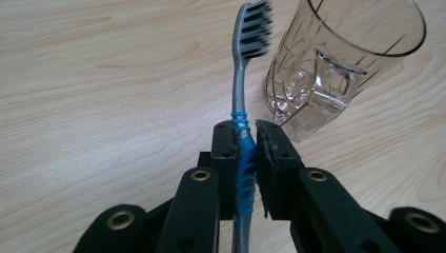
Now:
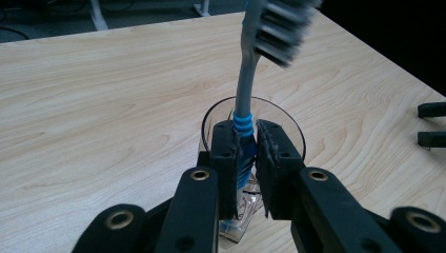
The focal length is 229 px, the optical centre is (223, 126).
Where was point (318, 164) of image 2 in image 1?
[394, 84]
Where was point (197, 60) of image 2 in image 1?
out of view
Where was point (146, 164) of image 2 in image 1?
[213, 60]
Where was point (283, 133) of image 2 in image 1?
on the gripper
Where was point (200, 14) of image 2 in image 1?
out of view
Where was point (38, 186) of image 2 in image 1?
[111, 66]
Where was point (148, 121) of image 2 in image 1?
[213, 18]
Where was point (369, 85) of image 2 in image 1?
out of view
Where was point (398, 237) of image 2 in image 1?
on the gripper
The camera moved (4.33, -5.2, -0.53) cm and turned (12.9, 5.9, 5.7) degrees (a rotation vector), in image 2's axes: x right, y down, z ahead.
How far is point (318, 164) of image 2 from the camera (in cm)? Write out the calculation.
Same point in image 1: (394, 84)
Lens distortion: small
With the camera's turn undone = (394, 84) rotated by (-12.9, -5.9, -5.7) degrees = (355, 123)
Shift in y = 123 - 164 = -41 px
Pixels from centre = 123 - 126 = -3 px
Depth = (focal length * move down - pixels from centre * move ahead) / shift = (229 * (-5.2) - (-3) * (-0.53)) / (-41) = (-1190.8 - 1.59) / (-41) = -1192.39 / (-41) = 29.1 cm
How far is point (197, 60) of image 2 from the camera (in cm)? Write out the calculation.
Same point in image 1: out of view, so can't triangulate
Depth by eye: about 36.7 cm
